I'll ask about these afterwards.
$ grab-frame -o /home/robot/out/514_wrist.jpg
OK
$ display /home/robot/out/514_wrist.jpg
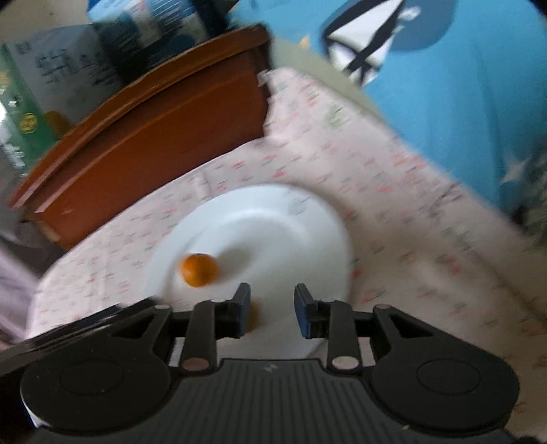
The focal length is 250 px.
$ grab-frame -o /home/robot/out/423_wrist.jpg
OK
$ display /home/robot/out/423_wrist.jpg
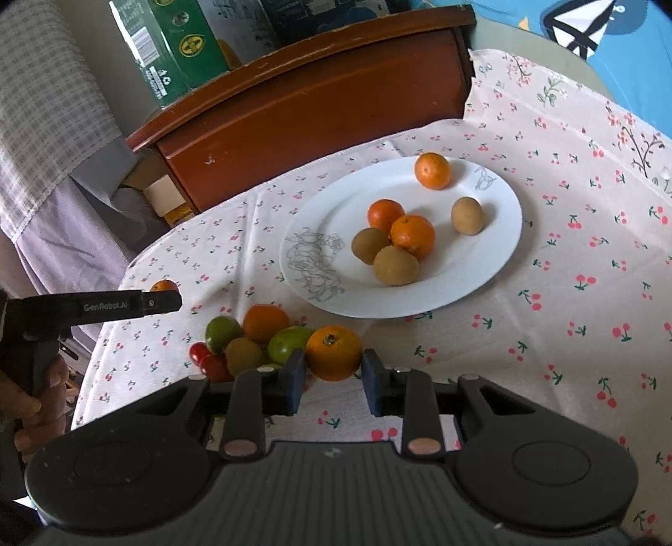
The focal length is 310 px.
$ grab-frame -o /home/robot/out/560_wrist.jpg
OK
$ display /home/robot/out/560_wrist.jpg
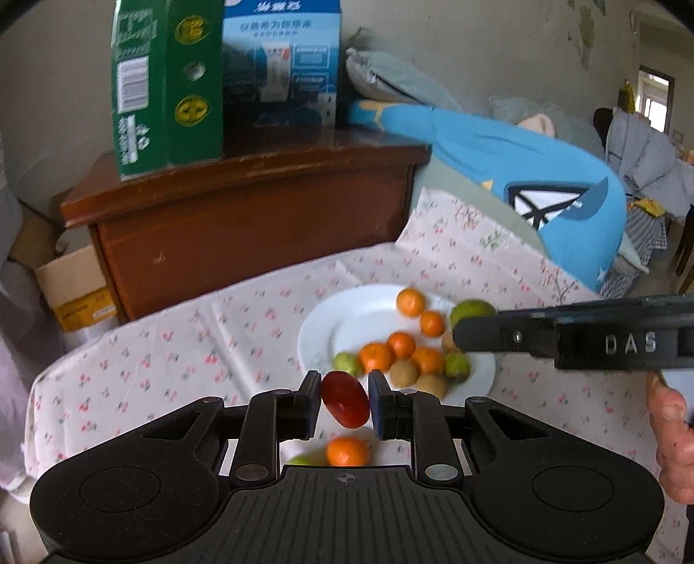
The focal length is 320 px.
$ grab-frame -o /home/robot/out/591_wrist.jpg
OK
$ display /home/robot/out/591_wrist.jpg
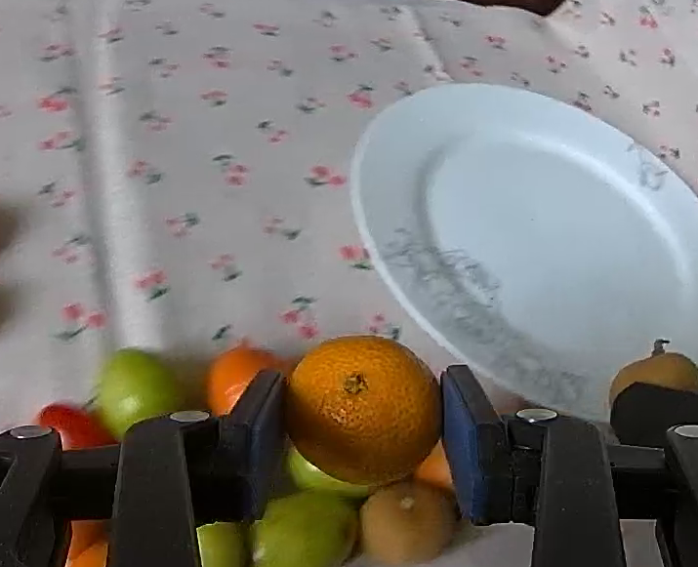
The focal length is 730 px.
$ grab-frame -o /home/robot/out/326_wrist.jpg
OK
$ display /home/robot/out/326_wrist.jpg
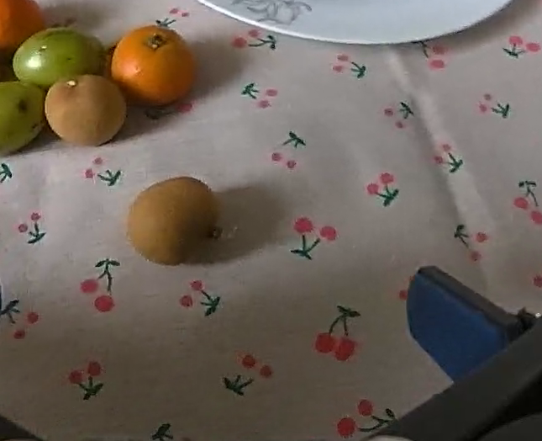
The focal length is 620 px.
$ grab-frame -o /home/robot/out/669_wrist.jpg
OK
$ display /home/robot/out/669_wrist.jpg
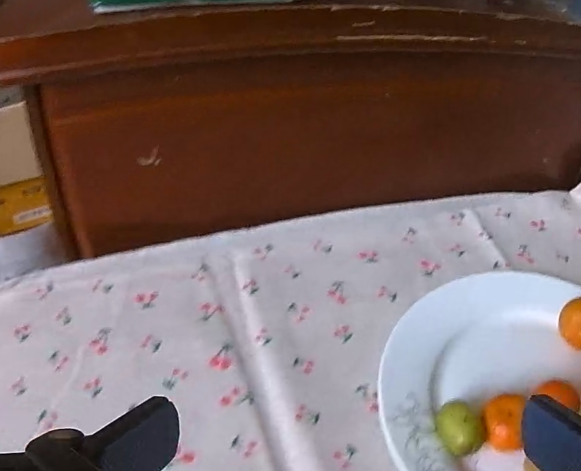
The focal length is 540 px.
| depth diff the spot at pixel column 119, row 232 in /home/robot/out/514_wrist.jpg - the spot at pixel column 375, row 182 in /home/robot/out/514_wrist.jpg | 0.15 m |
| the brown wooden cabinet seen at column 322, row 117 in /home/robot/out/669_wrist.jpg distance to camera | 0.35 m |
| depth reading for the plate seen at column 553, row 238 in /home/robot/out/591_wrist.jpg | 0.34 m |
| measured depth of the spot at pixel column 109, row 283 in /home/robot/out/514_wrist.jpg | 0.28 m |
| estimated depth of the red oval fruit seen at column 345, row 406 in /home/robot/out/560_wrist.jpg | 0.14 m |
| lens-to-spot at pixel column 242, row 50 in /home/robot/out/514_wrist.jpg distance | 0.26 m |
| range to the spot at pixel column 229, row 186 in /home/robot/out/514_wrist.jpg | 0.32 m |
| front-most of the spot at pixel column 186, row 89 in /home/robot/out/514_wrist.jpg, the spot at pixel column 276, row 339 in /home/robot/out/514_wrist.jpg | The spot at pixel column 276, row 339 in /home/robot/out/514_wrist.jpg |
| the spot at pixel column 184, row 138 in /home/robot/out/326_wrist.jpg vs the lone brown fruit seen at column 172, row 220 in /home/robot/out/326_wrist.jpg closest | The lone brown fruit seen at column 172, row 220 in /home/robot/out/326_wrist.jpg |
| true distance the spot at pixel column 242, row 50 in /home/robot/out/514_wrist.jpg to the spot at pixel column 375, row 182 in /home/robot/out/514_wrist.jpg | 0.23 m |
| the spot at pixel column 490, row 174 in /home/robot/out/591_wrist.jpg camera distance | 0.35 m |
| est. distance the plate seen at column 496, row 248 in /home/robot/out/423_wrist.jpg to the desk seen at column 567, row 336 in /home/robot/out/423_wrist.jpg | 0.08 m |
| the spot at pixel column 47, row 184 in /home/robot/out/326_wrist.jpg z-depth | 0.22 m |
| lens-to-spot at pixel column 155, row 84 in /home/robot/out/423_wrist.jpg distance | 0.30 m |
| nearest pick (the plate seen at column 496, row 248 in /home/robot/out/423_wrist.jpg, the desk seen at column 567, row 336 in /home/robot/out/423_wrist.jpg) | The desk |
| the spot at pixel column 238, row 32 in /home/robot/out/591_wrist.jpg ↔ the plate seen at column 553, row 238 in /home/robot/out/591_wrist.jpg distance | 0.20 m |
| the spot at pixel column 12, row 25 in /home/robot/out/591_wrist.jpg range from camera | 0.33 m |
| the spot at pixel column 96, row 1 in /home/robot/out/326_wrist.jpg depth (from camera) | 0.27 m |
